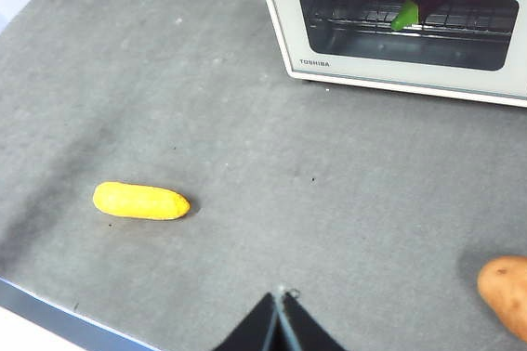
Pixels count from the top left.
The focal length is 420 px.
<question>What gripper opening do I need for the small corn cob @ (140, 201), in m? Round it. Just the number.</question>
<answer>0.04</answer>
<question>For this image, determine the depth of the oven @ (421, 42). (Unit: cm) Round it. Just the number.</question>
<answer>47</answer>
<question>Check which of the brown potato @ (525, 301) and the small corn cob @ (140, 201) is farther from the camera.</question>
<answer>small corn cob</answer>
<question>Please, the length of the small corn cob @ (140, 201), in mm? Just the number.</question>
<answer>130</answer>
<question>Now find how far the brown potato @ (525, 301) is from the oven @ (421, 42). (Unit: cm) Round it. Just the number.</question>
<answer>29</answer>
